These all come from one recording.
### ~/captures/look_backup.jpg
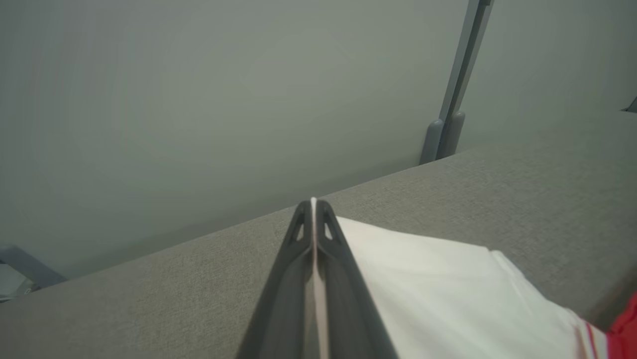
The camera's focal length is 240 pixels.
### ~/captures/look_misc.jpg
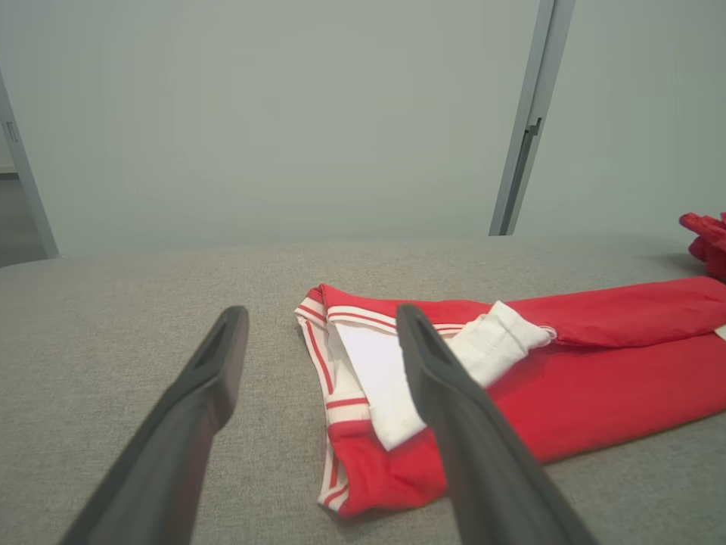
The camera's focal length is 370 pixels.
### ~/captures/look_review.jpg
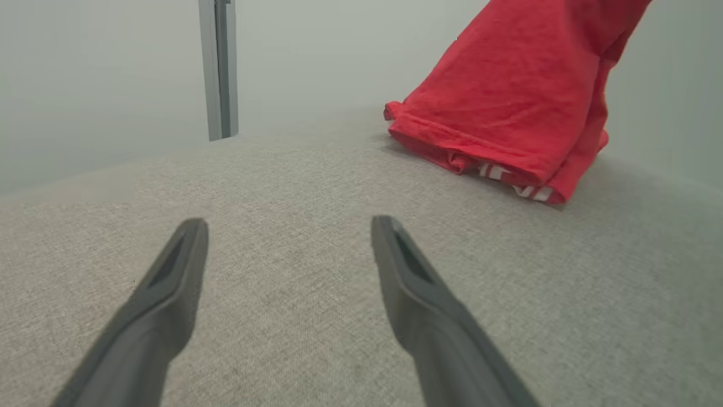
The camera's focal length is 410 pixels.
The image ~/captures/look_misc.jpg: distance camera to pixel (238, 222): 29.5 inches
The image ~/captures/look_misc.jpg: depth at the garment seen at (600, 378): 10.7 inches
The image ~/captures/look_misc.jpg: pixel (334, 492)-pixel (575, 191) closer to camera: pixel (334, 492)
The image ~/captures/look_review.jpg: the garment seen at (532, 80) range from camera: 12.5 inches
